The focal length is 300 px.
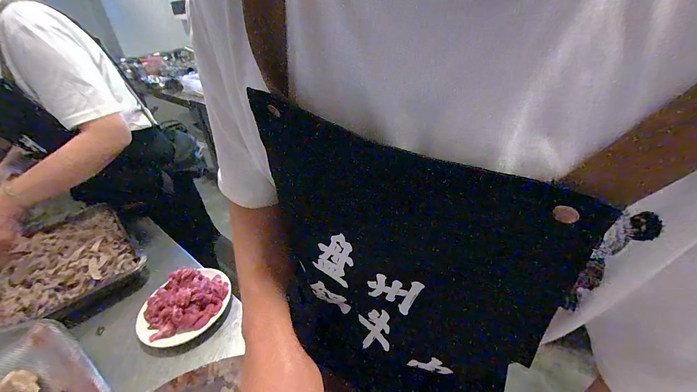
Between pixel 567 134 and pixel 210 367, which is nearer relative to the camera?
pixel 567 134

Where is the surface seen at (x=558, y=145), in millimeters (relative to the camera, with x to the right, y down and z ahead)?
(111, -27, 160)

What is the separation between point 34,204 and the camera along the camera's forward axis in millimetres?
638

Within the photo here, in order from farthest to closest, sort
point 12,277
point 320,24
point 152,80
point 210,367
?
point 152,80, point 12,277, point 210,367, point 320,24

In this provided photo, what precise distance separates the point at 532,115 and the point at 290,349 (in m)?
0.256

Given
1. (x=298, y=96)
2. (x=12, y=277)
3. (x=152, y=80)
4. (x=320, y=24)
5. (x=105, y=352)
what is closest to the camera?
(x=320, y=24)

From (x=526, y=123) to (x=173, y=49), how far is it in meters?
2.855

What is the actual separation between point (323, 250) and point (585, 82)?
8.45 inches

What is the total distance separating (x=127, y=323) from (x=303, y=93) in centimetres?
61.0

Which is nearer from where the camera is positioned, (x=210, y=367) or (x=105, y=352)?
(x=210, y=367)

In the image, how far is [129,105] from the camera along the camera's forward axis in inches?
28.25

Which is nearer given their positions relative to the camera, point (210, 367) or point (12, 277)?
point (210, 367)

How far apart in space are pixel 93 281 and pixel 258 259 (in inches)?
20.48

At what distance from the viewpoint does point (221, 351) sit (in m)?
0.515

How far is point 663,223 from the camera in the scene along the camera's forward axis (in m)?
0.158

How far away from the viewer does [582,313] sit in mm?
207

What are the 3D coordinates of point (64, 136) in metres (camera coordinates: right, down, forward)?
(-0.726, -0.152, 0.770)

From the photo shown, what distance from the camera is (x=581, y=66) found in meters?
0.145

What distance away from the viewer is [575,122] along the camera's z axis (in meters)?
0.153

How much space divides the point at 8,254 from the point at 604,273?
3.103 ft

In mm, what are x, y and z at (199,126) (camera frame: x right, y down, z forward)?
(-1019, -473, 2052)

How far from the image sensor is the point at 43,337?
48.9 centimetres

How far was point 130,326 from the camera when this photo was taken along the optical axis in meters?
0.560
